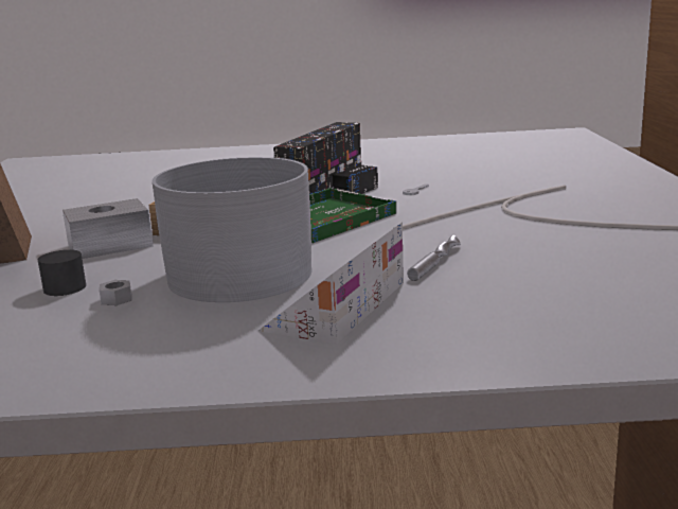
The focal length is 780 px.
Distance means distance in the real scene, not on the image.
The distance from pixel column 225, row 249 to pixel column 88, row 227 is 0.214 meters.
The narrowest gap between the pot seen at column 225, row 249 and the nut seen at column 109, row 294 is 0.032 meters.
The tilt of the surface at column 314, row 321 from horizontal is 90°.
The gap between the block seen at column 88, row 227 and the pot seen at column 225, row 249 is 0.076 meters.
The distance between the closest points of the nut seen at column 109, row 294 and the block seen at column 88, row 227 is 0.120 meters.
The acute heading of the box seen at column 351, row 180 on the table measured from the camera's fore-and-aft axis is 40°.
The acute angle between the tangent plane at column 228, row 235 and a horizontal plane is 89°.
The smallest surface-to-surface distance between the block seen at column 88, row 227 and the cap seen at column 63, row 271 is 0.063 meters.
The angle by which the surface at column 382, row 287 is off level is 90°.
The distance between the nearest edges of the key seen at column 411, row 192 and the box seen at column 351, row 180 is 0.042 meters.
